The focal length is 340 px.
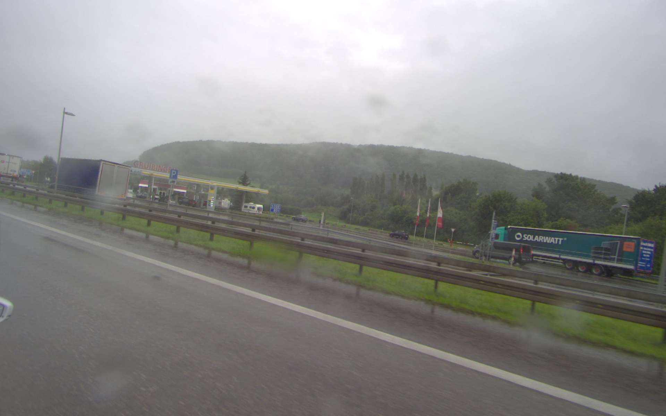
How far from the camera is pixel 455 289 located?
9654 mm

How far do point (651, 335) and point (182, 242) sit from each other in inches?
503

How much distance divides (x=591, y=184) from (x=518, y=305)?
9037 centimetres

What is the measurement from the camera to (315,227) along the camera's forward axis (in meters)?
29.6

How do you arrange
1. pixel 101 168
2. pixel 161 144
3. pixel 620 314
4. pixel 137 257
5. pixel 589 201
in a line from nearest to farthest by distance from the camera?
pixel 620 314, pixel 137 257, pixel 161 144, pixel 101 168, pixel 589 201

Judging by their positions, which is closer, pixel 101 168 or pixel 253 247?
pixel 253 247

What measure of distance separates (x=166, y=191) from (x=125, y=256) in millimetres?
14676

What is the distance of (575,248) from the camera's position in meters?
35.9

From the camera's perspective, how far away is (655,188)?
72352 millimetres

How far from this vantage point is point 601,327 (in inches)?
294

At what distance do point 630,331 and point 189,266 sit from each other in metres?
9.15

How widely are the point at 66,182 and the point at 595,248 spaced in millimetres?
52147

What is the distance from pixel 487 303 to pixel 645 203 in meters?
89.8

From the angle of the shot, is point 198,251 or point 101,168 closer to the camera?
point 198,251

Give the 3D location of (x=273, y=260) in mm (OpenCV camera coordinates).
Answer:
(-1748, 1179, 9816)

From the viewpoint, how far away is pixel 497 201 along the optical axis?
257 ft

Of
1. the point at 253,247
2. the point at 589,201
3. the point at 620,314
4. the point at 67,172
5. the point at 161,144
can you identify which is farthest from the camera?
the point at 589,201

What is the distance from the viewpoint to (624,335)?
6.23m

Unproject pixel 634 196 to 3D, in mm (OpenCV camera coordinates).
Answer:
(64716, -4415, 73824)

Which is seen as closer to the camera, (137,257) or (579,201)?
(137,257)

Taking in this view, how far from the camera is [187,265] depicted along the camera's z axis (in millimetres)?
7675

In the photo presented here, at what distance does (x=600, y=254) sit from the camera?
3339cm

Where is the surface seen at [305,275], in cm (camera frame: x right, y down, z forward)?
(-75, 146, 896)
